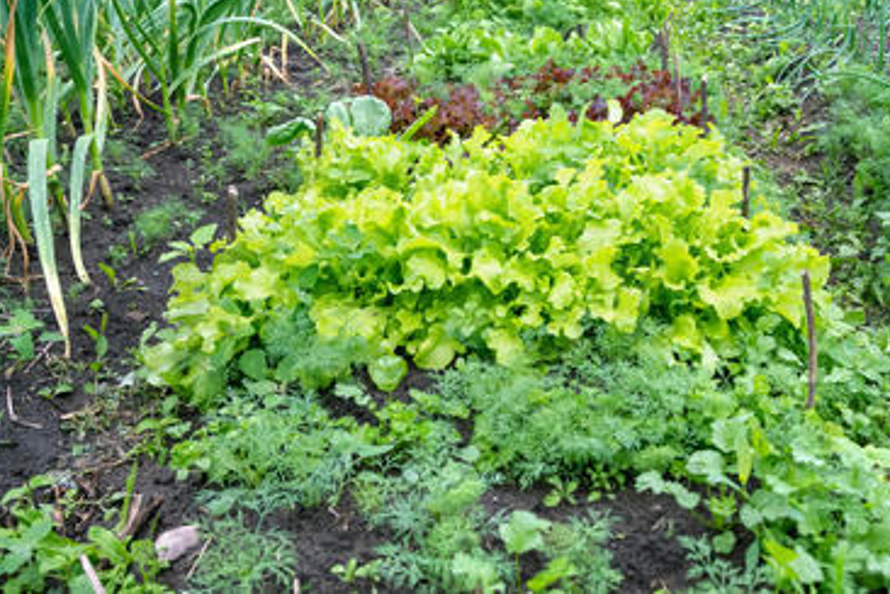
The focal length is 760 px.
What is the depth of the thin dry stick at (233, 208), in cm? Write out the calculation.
Edges: (233, 184), (233, 239)
Real size ≈ 19.3 cm
Apparent size = 239 − 184 = 55 px
Depth = focal length × real size ÷ apparent size = 760 × 19.3 ÷ 55 = 266.7 cm
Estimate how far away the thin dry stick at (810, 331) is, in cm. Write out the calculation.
Edges: (807, 271), (813, 408)
Real size ≈ 37.5 cm
Apparent size = √((813 − 807)² + (408 − 271)²) = 137 px
Depth = focal length × real size ÷ apparent size = 760 × 37.5 ÷ 137 = 208.0 cm
